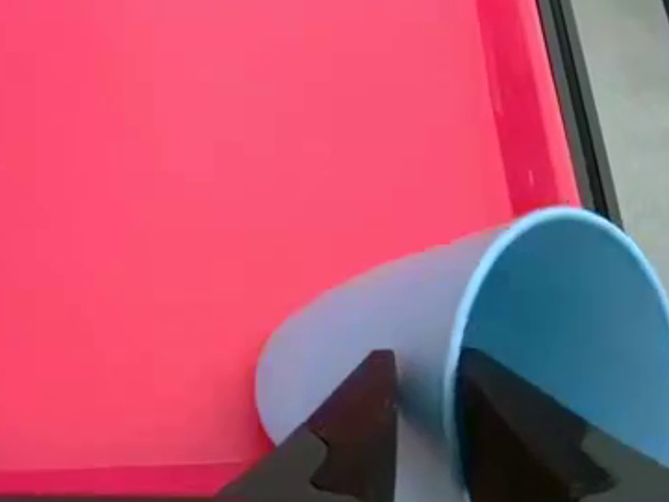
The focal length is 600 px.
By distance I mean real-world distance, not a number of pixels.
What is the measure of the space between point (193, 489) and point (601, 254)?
13.3cm

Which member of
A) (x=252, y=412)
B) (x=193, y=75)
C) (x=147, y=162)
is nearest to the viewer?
(x=252, y=412)

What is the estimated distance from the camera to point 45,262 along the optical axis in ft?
0.671

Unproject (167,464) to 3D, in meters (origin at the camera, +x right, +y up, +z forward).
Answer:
(-0.052, -0.067, 0.187)

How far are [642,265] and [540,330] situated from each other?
32 millimetres

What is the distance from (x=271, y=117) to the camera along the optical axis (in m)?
0.248

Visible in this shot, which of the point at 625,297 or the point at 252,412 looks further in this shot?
the point at 252,412

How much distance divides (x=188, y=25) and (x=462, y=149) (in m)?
0.128

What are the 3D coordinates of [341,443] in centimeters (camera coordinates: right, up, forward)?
(0.1, -2.2, 6.9)

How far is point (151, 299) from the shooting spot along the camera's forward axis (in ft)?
0.680

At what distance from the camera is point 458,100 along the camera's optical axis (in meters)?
0.275

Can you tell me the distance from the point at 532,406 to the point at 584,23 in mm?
1729

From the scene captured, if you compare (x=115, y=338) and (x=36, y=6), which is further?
(x=36, y=6)

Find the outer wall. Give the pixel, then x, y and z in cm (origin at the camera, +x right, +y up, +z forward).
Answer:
(332,351), at (0.0, -2.2, 13.3)

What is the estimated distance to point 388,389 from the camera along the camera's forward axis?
86 mm

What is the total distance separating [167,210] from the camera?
0.222m

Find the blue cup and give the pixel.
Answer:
(512, 360)

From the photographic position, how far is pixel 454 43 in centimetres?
28.9

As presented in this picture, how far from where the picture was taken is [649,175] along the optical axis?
1397 millimetres
